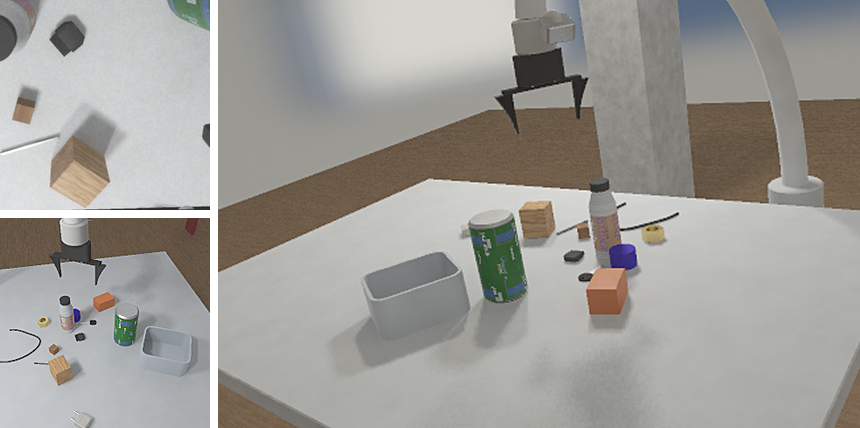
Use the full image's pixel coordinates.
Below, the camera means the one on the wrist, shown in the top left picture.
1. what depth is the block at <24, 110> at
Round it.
About 34 cm.
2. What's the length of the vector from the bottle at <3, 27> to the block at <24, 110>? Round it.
About 15 cm.
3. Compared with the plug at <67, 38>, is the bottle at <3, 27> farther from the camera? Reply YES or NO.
NO.
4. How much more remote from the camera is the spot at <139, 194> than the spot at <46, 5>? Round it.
About 10 cm.
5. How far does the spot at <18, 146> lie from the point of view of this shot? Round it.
About 38 cm.
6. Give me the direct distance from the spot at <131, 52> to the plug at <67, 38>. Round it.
About 7 cm.
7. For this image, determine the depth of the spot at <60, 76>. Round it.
About 35 cm.
